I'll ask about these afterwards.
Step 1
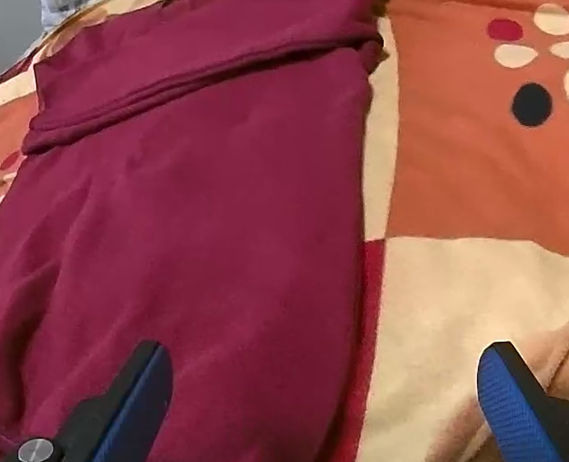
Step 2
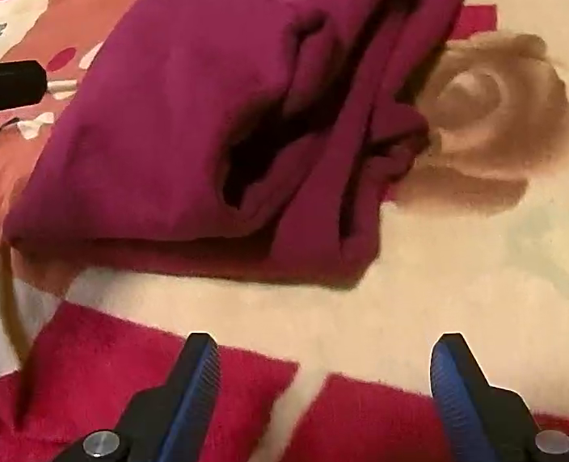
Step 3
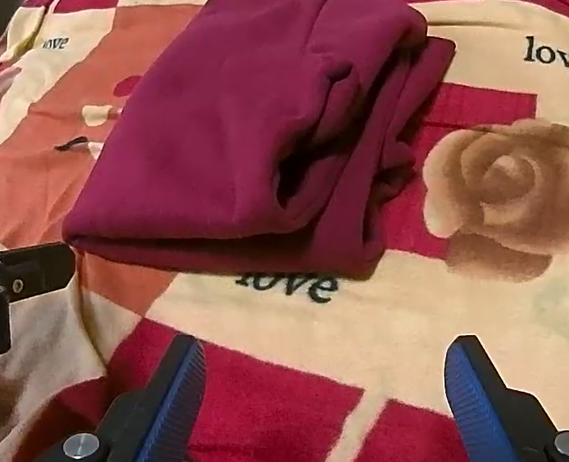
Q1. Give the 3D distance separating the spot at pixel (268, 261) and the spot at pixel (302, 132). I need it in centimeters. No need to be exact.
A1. around 7 centimeters

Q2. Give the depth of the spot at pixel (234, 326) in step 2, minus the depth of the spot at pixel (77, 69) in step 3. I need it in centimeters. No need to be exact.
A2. -28 centimeters

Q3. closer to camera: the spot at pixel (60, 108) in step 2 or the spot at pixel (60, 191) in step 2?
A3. the spot at pixel (60, 191) in step 2

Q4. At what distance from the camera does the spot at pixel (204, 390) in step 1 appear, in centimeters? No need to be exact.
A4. around 19 centimeters

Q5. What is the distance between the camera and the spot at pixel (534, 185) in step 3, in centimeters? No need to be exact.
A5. around 26 centimeters

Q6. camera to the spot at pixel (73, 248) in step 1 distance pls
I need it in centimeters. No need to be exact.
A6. around 32 centimeters

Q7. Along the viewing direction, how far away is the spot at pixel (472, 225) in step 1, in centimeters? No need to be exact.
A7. around 23 centimeters

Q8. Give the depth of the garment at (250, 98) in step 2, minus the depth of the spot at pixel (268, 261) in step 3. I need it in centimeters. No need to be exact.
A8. -6 centimeters

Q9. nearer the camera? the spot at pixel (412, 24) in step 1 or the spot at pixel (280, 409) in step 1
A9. the spot at pixel (280, 409) in step 1

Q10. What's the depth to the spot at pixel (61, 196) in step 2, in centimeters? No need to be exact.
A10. around 21 centimeters

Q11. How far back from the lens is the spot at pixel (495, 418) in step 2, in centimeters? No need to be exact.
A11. around 8 centimeters

